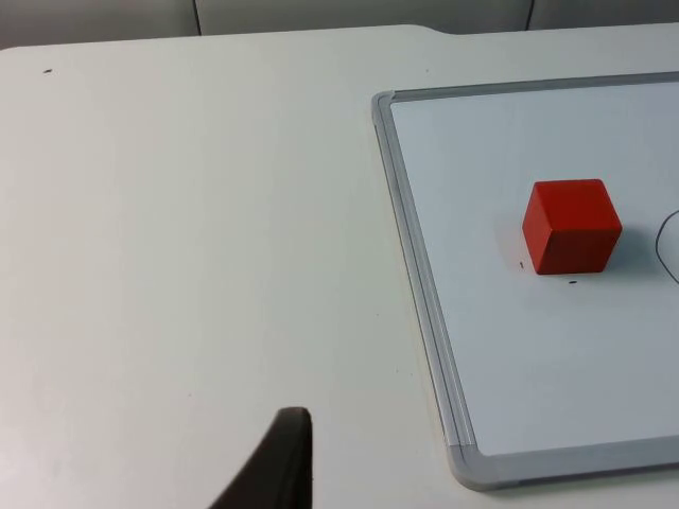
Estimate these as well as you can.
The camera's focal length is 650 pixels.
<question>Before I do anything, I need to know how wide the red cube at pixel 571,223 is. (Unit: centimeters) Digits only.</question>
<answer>7.1</answer>
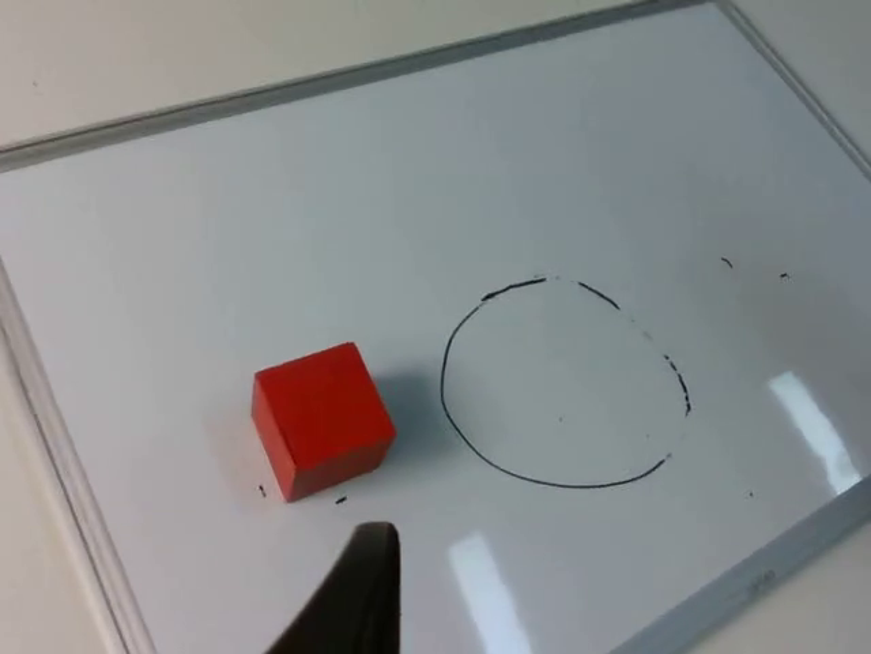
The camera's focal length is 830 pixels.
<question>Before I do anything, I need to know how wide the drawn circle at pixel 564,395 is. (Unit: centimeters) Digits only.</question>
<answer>13.4</answer>
